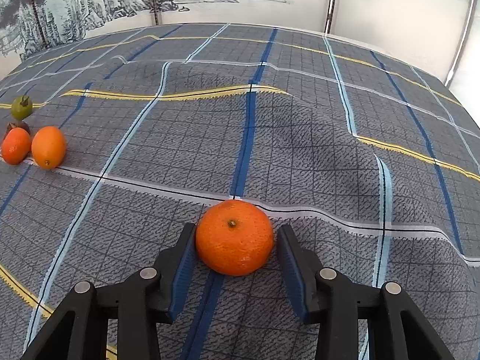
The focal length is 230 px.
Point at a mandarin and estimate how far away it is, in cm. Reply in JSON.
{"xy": [235, 237], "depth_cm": 9.9}
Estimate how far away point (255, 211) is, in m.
0.110
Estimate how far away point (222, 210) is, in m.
0.109
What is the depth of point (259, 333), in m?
0.091
